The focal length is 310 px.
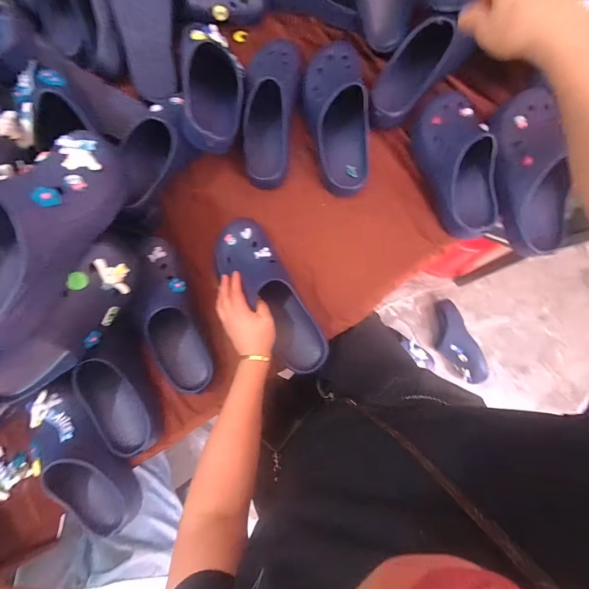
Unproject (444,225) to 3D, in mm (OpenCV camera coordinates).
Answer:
(288, -131, 593)

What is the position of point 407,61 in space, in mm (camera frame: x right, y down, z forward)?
(219, -453, 602)

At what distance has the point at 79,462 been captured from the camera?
488mm

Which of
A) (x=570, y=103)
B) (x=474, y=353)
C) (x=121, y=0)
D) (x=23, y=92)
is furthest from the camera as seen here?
(x=474, y=353)

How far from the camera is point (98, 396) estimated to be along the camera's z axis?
53.9 centimetres

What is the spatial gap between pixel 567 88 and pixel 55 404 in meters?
0.78

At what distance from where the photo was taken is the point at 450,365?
3.698 feet

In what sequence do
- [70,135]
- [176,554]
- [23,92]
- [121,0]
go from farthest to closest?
[121,0]
[23,92]
[70,135]
[176,554]

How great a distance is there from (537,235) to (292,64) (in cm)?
56.1

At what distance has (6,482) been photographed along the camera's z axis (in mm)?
543

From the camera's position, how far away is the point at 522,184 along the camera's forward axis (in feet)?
1.85

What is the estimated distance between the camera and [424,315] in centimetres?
122.8

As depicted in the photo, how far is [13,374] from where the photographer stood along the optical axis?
448 millimetres

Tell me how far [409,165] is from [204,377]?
1.838 ft

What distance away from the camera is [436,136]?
1.871 ft

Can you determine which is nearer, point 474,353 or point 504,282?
point 474,353

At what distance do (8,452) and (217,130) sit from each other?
689mm

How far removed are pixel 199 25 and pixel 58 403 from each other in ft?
2.42

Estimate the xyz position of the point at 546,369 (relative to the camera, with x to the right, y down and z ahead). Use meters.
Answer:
(0.922, 0.274, 1.131)

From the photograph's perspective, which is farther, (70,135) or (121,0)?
(121,0)

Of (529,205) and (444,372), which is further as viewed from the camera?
(444,372)

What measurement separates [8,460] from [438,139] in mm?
976

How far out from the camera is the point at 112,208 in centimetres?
42.6
